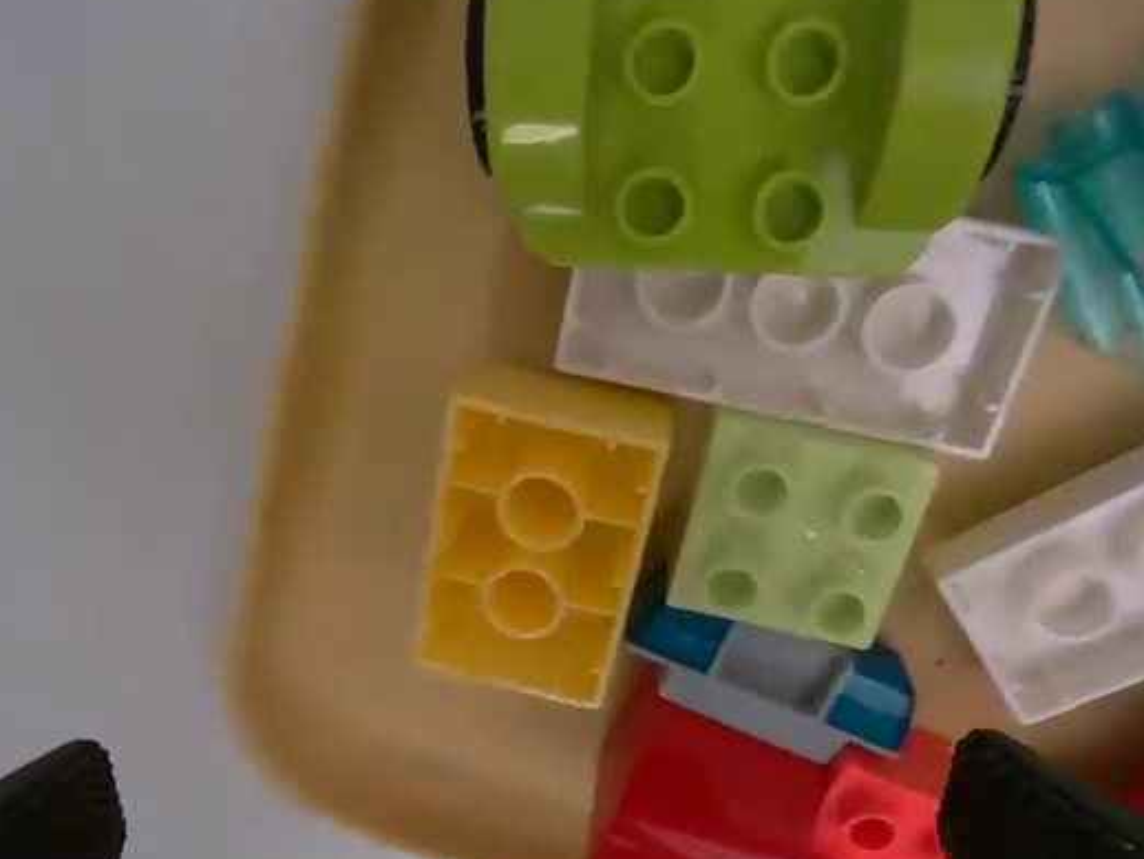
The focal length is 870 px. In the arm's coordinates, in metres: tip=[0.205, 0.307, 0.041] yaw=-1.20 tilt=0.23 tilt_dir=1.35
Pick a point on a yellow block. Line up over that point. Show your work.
Yellow block: pixel (544, 535)
Going straight down, the gripper lands at: (591, 584)
Gap right in the image ≈ -0.007 m
Gap up in the image ≈ 0.009 m
Image right, in the arm's axes = (cos(yaw), sin(yaw)) = (cos(-1.20), sin(-1.20)) = (0.362, -0.932)
Image up, in the arm's axes = (-sin(yaw), cos(yaw)) = (0.932, 0.362)
Move = gap right * image right + gap up * image up = -0.007 * (0.362, -0.932) + 0.009 * (0.932, 0.362) = (0.006, 0.010) m
Target = tip + move = (0.205, 0.307) + (0.006, 0.010) = (0.211, 0.317) m
Distance to move = sqrt(0.006^2 + 0.010^2) = 0.012 m
Lined up before moving (within 0.02 m)? 0.012 < 0.02, so yes
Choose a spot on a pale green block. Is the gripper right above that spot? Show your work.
Pale green block: pixel (807, 526)
Going straight down, the gripper lands at: (591, 584)
Gap right in the image ≈ 0.033 m
Gap up in the image ≈ 0.012 m
Image right, in the arm's axes = (cos(yaw), sin(yaw)) = (cos(-1.20), sin(-1.20)) = (0.362, -0.932)
Image up, in the arm's axes = (-sin(yaw), cos(yaw)) = (0.932, 0.362)
Move = gap right * image right + gap up * image up = 0.033 * (0.362, -0.932) + 0.012 * (0.932, 0.362) = (0.023, -0.026) m
Target = tip + move = (0.205, 0.307) + (0.023, -0.026) = (0.228, 0.281) m
Distance to move = sqrt(0.023^2 + (-0.026)^2) = 0.035 m
Lined up (within 0.02 m)? 0.035 >= 0.02, so no
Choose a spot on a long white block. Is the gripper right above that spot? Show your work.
Long white block: pixel (811, 334)
Going straight down, the gripper lands at: (591, 584)
Gap right in the image ≈ 0.032 m
Gap up in the image ≈ 0.041 m
Image right, in the arm's axes = (cos(yaw), sin(yaw)) = (cos(-1.20), sin(-1.20)) = (0.362, -0.932)
Image up, in the arm's axes = (-sin(yaw), cos(yaw)) = (0.932, 0.362)
Move = gap right * image right + gap up * image up = 0.032 * (0.362, -0.932) + 0.041 * (0.932, 0.362) = (0.050, -0.015) m
Target = tip + move = (0.205, 0.307) + (0.050, -0.015) = (0.255, 0.292) m
Distance to move = sqrt(0.050^2 + (-0.015)^2) = 0.052 m
Lined up (within 0.02 m)? 0.052 >= 0.02, so no
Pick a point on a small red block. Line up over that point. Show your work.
Small red block: pixel (880, 844)
Going straight down, the gripper lands at: (591, 584)
Gap right in the image ≈ 0.052 m
Gap up in the image ≈ -0.050 m
Image right, in the arm's axes = (cos(yaw), sin(yaw)) = (cos(-1.20), sin(-1.20)) = (0.362, -0.932)
Image up, in the arm's axes = (-sin(yaw), cos(yaw)) = (0.932, 0.362)
Move = gap right * image right + gap up * image up = 0.052 * (0.362, -0.932) + (-0.050) * (0.932, 0.362) = (-0.028, -0.067) m
Target = tip + move = (0.205, 0.307) + (-0.028, -0.067) = (0.177, 0.240) m
Distance to move = sqrt((-0.028)^2 + (-0.067)^2) = 0.073 m
Lined up before moving (within 0.02 m)? 0.073 >= 0.02, so no
